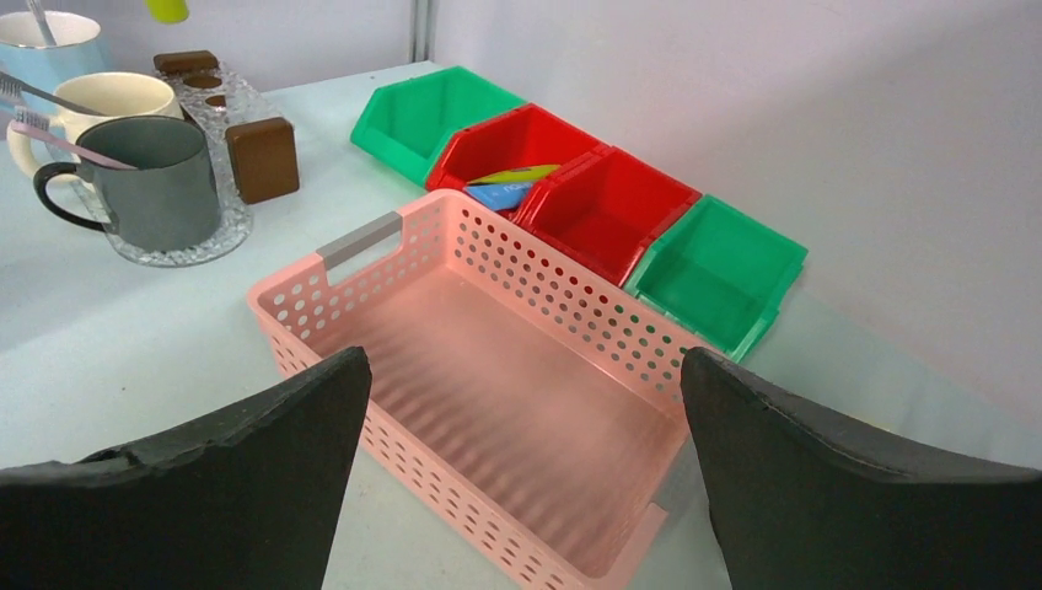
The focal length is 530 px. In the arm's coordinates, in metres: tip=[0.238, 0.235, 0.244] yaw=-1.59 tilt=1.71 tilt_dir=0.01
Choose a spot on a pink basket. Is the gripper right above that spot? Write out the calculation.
Pink basket: at (492, 370)
Where the gripper would land: below the picture
Offset right in the picture ≈ 0.006 m
Offset up in the picture ≈ 0.184 m
Picture right, in the arm's axes = (cos(yaw), sin(yaw)) = (cos(-1.59), sin(-1.59)) = (-0.019, -1.000)
Picture up, in the arm's axes = (-sin(yaw), cos(yaw)) = (1.000, -0.019)
Move = offset right * picture right + offset up * picture up = 0.006 * (-0.019, -1.000) + 0.184 * (1.000, -0.019) = (0.184, -0.009) m
New position = tip + move = (0.238, 0.235) + (0.184, -0.009) = (0.422, 0.226) m
Distance to move = sqrt(0.184^2 + (-0.009)^2) = 0.184 m
Lined up (within 0.02 m)? 0.184 >= 0.02, so no
